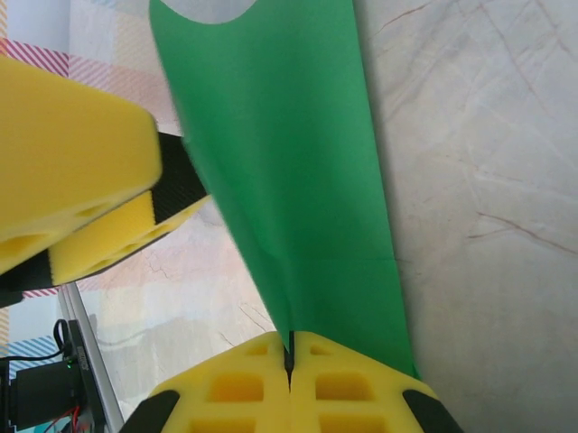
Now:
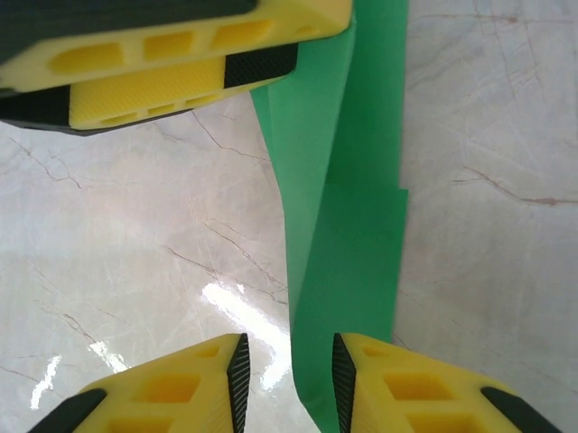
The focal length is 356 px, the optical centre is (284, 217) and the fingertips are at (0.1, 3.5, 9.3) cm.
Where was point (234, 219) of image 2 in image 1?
[260, 304]
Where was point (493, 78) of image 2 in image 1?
[492, 70]
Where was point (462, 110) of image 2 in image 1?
[460, 130]
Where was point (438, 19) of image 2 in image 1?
[404, 19]
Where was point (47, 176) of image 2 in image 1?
[150, 268]
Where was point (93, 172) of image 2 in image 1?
[172, 263]
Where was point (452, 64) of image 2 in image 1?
[431, 72]
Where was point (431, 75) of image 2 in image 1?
[410, 94]
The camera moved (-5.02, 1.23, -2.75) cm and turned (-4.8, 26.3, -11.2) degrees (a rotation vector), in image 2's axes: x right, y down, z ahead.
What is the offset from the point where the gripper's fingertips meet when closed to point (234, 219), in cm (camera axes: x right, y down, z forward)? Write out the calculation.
Match in image 1: (260, 304)
Lens distortion: small
With the camera's turn undone = (260, 304) rotated by (4.8, -26.3, 11.2) degrees = (63, 259)
Disparity in x = 63 - 234 = -171 px
Pixels from centre = 63 - 284 = -221 px
Depth = (focal length * move right - pixels from centre * move ahead) / disparity = (356 * (-5.02) - (-221) * (-2.75)) / (-171) = (-1787.12 - 607.75) / (-171) = -2394.87 / (-171) = 14.0 cm
Right of the camera = (x - centre x) * depth / focal length = (234 - 284) * 14.0 / 356 = -2.0 cm
Down from the camera = (y - centre y) * depth / focal length = (219 - 217) * 14.0 / 356 = 0.1 cm
Offset = (right, down, depth) - fingertips = (-2.0, 0.1, 14.0) - (0.1, 3.5, 9.3) = (-2.1, -3.4, 4.7) cm
Would the fingertips close on that exact spot? no
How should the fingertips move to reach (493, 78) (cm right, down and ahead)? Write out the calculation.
Match in image 1: (492, 70)
Lens distortion: small
With the camera's turn undone = (492, 70) rotated by (4.8, -26.3, 11.2) degrees = (336, 83)
Disparity in x = 336 - 493 = -157 px
Pixels from centre = 336 - 284 = 52 px
Depth = (focal length * move right - pixels from centre * move ahead) / disparity = (356 * (-5.02) - 52 * (-2.75)) / (-157) = (-1787.12 - (-143)) / (-157) = -1644.12 / (-157) = 10.5 cm
Right of the camera = (x - centre x) * depth / focal length = (493 - 284) * 10.5 / 356 = 6.2 cm
Down from the camera = (y - centre y) * depth / focal length = (78 - 217) * 10.5 / 356 = -4.1 cm
Offset = (right, down, depth) - fingertips = (6.2, -4.1, 10.5) - (0.1, 3.5, 9.3) = (6.1, -7.6, 1.2) cm
Would the fingertips close on that exact spot? no
